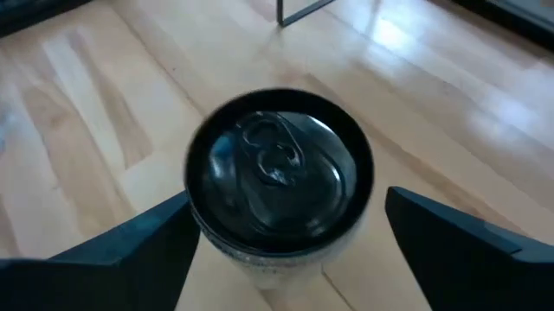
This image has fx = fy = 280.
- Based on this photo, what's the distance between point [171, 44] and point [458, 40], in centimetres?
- Approx. 34.3 centimetres.
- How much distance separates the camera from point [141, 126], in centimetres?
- Approx. 28.3 centimetres.
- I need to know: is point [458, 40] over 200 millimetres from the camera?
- Yes.
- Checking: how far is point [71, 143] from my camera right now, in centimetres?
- Approx. 27.4 centimetres.
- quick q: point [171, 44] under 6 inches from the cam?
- No.
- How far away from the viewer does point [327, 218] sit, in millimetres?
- Approx. 73 millimetres.
